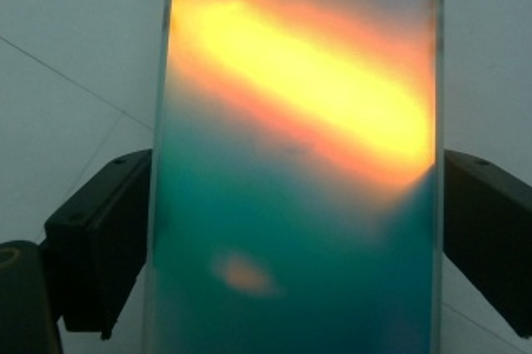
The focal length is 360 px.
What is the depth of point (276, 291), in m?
0.081
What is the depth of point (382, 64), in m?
0.084
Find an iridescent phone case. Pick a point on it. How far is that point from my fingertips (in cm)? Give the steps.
Where the fingertips would meet: at (288, 174), depth ≈ 11.2 cm
Iridescent phone case: at (299, 121), depth ≈ 8.4 cm
Ahead = object depth − fingertip depth = 8.4 − 11.2 = -2.8 cm
Right of the fingertips ≈ 0.0 cm
Down from the fingertips ≈ -1.4 cm
Total distance = √(ahead² + right² + down²) = √((-2.8)² + 0.0² + (-1.4)²) = 3.1 cm
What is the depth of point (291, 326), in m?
0.079
